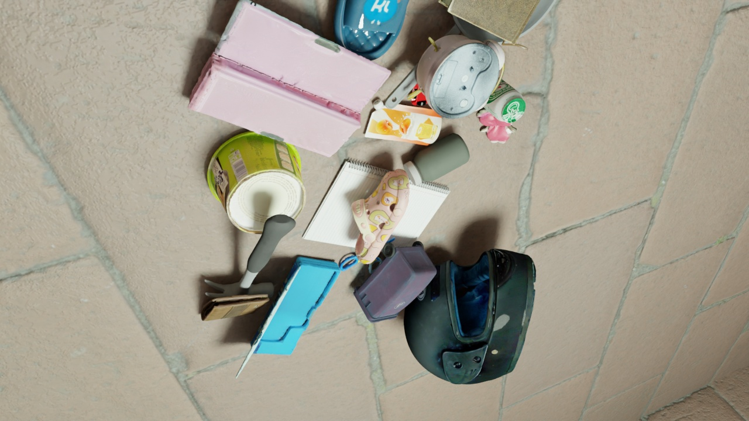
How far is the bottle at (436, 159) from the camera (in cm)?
94.7
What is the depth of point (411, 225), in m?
1.000
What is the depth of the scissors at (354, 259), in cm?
106.4
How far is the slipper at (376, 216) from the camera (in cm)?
94.0
